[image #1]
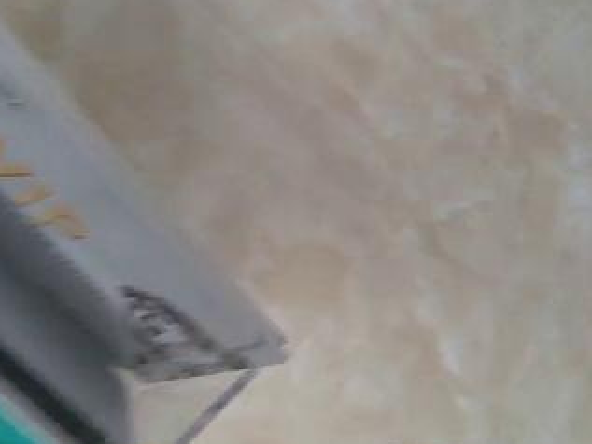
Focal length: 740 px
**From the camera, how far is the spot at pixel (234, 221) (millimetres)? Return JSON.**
{"estimate_mm": 230}

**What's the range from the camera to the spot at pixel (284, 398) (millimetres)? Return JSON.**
{"estimate_mm": 242}

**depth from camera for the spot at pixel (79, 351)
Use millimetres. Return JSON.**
{"estimate_mm": 160}

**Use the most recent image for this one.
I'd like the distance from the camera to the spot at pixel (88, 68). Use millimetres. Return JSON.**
{"estimate_mm": 205}

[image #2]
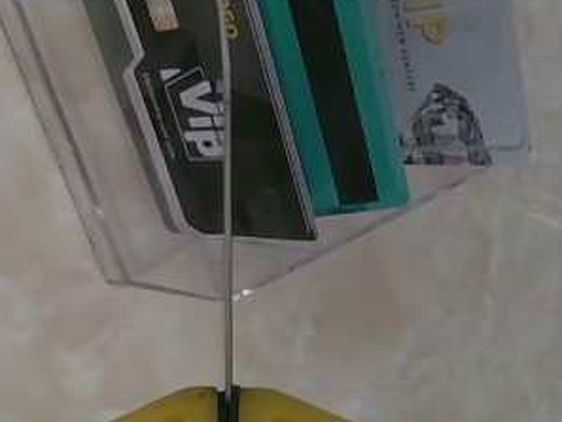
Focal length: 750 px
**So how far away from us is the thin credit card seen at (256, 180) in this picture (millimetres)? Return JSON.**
{"estimate_mm": 220}

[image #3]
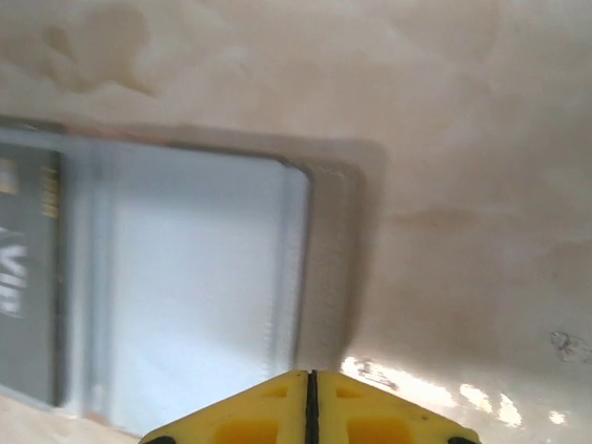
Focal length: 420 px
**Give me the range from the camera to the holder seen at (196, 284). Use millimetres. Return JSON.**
{"estimate_mm": 121}

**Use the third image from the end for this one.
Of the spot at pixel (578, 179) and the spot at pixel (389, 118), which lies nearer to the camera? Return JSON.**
{"estimate": "spot at pixel (389, 118)"}

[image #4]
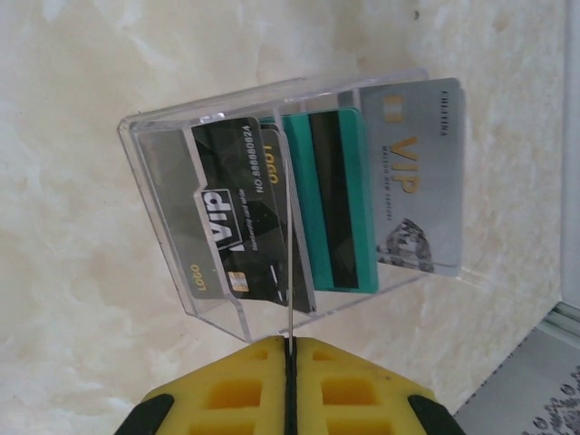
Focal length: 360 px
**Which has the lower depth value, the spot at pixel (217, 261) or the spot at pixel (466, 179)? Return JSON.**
{"estimate": "spot at pixel (217, 261)"}

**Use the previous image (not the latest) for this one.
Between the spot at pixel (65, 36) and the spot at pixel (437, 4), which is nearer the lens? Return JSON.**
{"estimate": "spot at pixel (437, 4)"}

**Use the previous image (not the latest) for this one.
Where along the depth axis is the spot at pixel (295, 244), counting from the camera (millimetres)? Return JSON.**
{"estimate_mm": 110}

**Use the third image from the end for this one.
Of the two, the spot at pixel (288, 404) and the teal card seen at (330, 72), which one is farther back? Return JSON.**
{"estimate": "teal card seen at (330, 72)"}

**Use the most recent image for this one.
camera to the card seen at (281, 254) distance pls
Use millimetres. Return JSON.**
{"estimate_mm": 157}

